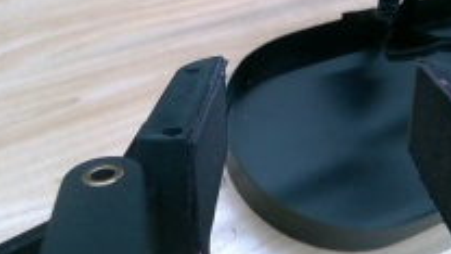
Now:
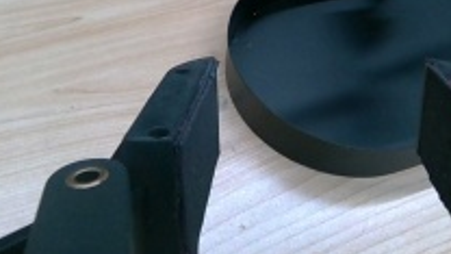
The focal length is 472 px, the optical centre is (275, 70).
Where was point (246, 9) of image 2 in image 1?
[240, 79]
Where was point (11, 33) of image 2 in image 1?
[11, 121]
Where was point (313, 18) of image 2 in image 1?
[306, 82]
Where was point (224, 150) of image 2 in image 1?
[224, 232]
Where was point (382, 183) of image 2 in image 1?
out of view
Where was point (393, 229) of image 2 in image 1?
out of view
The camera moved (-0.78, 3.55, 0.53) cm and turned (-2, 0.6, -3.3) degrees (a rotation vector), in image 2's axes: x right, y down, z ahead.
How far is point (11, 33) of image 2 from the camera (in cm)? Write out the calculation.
Same point in image 1: (11, 121)
Lens distortion: small
Without the rotation = (11, 121) rotated by (2, -0.6, 3.3) degrees = (3, 89)
Disparity in y = 89 − 33 = 56 px
Pixels from centre = 89 − 70 = 19 px
Depth = (focal length × move down − pixels from centre × move ahead) ÷ disparity = (472 × 3.55 − 19 × 0.53) ÷ 56 = (1675.6 − 10.07) ÷ 56 = 1665.53 ÷ 56 = 29.7 cm
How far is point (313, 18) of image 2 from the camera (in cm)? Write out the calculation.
Same point in image 1: (306, 82)
Lens distortion: small
Without the rotation = (306, 82) rotated by (2, -0.6, 3.3) degrees = (301, 67)
Disparity in y = 67 − 18 = 49 px
Pixels from centre = 67 − 70 = -3 px
Depth = (focal length × move down − pixels from centre × move ahead) ÷ disparity = (472 × 3.55 − (-3) × 0.53) ÷ 49 = (1675.6 − (-1.59)) ÷ 49 = 1677.19 ÷ 49 = 34.2 cm
